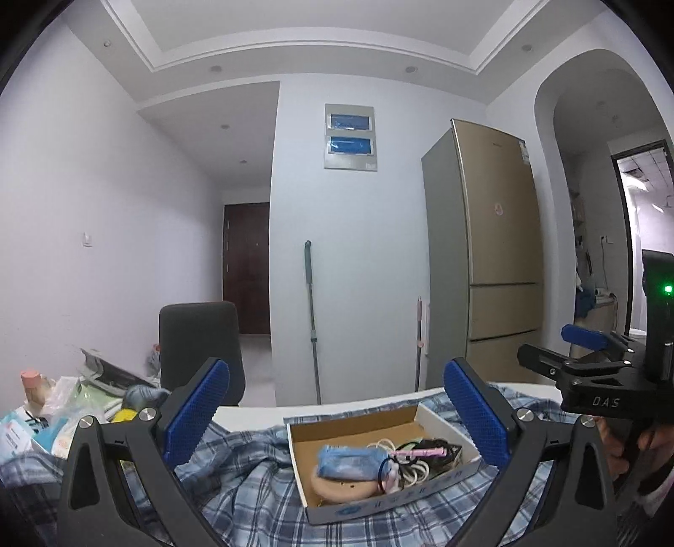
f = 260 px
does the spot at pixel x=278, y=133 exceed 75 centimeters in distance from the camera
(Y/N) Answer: Y.
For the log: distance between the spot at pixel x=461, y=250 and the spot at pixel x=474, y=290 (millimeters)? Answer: 203 millimeters.
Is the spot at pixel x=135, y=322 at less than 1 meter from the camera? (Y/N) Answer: N.
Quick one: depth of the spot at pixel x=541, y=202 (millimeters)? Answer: 1227 millimeters.
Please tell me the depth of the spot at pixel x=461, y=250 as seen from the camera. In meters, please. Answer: 1.103 meters.
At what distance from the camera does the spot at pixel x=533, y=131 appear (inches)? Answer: 44.5 inches.
